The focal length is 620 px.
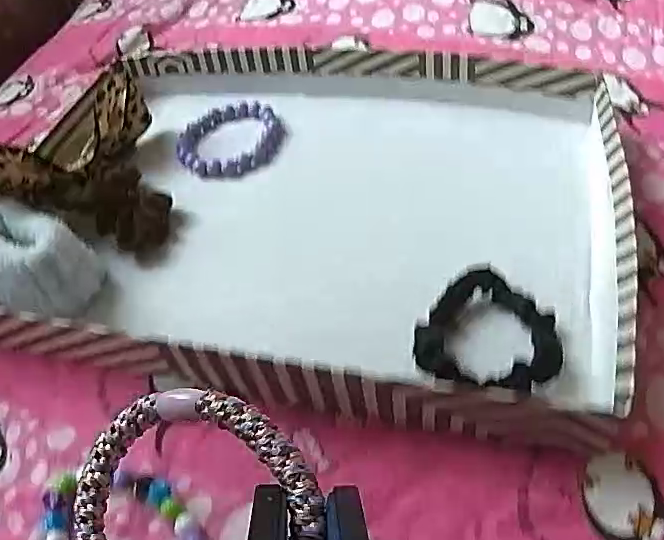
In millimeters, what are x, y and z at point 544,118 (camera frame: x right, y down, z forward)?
(131, -96, 360)

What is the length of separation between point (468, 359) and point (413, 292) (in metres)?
0.044

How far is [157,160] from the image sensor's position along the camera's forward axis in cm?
37.3

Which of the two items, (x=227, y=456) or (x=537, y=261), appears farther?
(x=537, y=261)

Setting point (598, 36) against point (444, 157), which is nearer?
point (444, 157)

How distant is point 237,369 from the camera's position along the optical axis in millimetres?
235

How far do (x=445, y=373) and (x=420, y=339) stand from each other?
0.023 metres

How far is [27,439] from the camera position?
251 mm

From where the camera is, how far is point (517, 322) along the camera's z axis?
26.3cm

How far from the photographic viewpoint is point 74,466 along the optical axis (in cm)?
24.0

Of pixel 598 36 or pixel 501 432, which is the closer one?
pixel 501 432

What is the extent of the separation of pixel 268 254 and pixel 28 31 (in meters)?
0.564

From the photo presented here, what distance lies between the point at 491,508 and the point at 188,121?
0.306 metres

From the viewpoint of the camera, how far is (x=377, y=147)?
354 mm

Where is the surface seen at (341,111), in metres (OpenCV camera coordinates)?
(0.007, -0.101, 0.382)

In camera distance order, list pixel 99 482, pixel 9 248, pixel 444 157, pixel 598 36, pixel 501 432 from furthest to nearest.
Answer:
1. pixel 598 36
2. pixel 444 157
3. pixel 9 248
4. pixel 501 432
5. pixel 99 482

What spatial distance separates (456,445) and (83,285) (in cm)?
19.0

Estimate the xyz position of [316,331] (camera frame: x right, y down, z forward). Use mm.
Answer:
(-7, 27, 274)

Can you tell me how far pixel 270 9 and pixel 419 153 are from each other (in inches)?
9.28

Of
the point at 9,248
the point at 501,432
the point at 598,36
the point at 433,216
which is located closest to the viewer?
the point at 501,432

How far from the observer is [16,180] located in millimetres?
291

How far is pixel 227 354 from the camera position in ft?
0.744

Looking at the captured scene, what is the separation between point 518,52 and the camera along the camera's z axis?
16.41 inches
